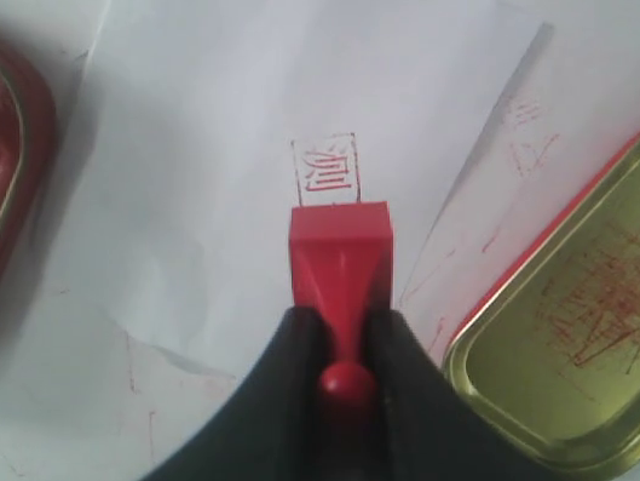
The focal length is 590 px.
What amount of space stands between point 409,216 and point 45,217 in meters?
0.12

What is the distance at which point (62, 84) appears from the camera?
0.593ft

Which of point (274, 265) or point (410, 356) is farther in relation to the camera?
point (274, 265)

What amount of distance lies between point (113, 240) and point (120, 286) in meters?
0.02

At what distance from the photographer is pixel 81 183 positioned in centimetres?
18.9

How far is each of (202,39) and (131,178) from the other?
4.8cm

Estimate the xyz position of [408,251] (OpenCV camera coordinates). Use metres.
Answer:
(0.029, 0.004, 0.195)

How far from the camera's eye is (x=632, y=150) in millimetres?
183

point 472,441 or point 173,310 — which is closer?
point 472,441

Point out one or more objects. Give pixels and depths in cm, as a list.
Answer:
- white paper (257, 153): 18.6 cm
- red stamp (338, 257): 10.9 cm
- gold tin lid (600, 311): 20.0 cm

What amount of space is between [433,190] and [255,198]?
0.06 m

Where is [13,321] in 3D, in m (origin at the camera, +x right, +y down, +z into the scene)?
(-0.100, 0.026, 0.201)

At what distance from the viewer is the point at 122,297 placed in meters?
0.20

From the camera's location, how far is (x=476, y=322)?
0.20 meters

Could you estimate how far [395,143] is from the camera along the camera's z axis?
185mm

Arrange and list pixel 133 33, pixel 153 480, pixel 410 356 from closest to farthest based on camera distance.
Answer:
pixel 153 480, pixel 410 356, pixel 133 33

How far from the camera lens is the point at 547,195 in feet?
0.62

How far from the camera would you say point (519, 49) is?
17.7cm
